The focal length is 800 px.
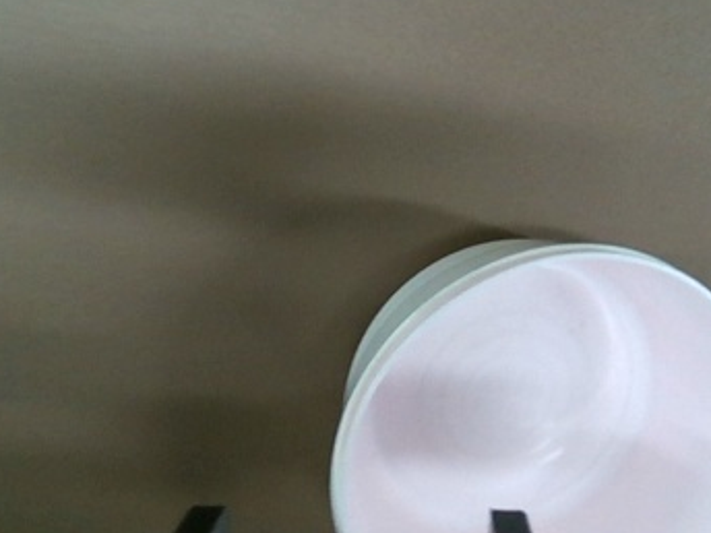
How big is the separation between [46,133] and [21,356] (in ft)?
0.21

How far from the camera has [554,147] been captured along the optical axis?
9.29 inches

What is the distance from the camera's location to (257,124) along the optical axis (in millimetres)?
219

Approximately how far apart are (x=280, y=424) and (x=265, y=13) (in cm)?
12.2

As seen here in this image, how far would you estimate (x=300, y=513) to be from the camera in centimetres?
26.3

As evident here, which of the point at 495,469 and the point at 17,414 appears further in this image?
the point at 495,469

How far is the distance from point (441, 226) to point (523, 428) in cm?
7.3

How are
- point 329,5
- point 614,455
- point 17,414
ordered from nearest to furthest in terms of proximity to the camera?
1. point 329,5
2. point 17,414
3. point 614,455

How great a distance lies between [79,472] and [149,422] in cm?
2.6

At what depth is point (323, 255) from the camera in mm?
234

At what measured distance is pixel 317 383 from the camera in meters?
0.25

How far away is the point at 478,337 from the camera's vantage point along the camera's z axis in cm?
24.3

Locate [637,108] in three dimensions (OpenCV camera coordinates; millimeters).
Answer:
(86, -48, 237)

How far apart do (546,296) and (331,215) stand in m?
0.07

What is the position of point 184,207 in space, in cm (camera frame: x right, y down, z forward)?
(-4.6, -1.6, 22.3)

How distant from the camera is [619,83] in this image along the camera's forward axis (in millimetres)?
233

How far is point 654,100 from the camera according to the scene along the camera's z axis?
237 millimetres

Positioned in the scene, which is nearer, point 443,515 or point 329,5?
point 329,5

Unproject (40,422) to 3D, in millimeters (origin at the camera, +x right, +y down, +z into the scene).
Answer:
(-90, 45, 236)

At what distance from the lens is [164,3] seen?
0.20 metres

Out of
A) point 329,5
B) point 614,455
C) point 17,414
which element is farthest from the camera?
point 614,455

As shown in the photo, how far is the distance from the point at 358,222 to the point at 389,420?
0.202ft

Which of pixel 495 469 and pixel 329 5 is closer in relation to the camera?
pixel 329 5
